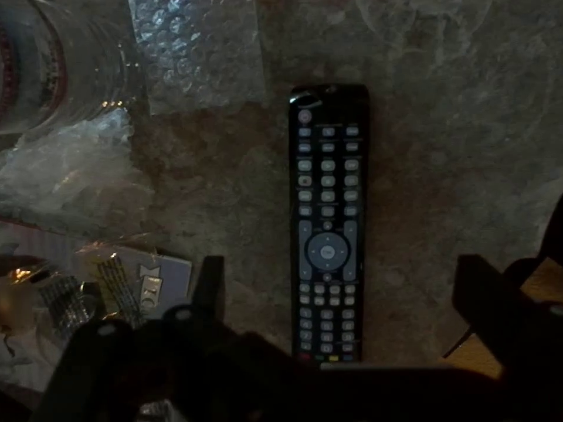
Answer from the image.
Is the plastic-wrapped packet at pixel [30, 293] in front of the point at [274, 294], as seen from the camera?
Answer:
yes
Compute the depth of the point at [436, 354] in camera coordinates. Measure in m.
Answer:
0.316 meters
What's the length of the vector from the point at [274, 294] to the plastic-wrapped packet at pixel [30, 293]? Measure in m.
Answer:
0.161 meters
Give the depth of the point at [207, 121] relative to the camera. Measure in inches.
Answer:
11.4 inches
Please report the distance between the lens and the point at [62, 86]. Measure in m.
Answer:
0.195 meters
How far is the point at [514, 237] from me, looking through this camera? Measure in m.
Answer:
0.289 meters
